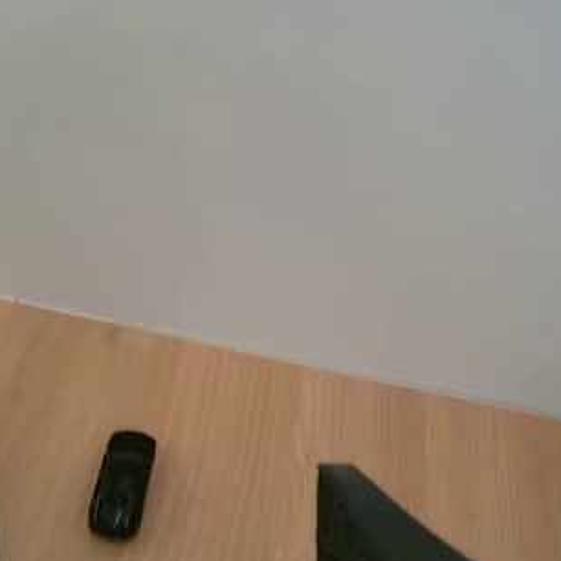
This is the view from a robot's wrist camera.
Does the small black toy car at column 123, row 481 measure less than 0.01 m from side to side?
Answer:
no
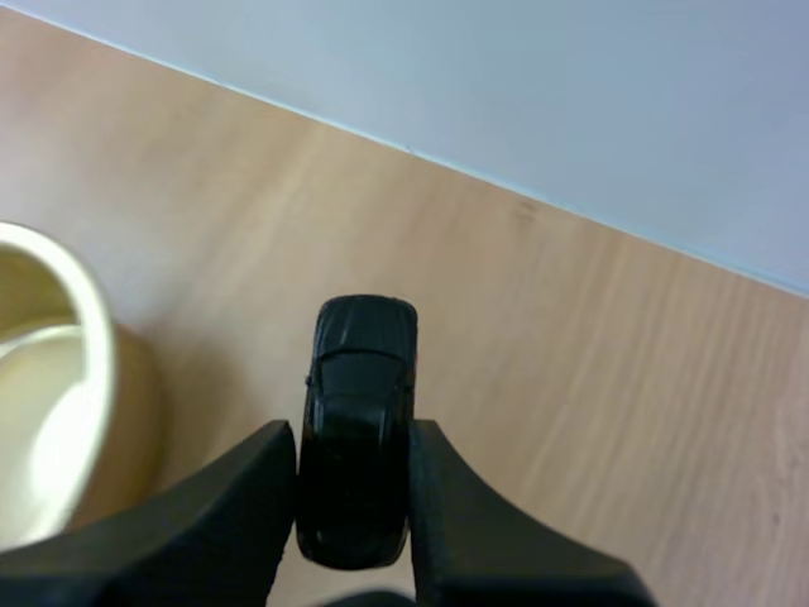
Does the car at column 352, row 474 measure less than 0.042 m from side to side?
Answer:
yes
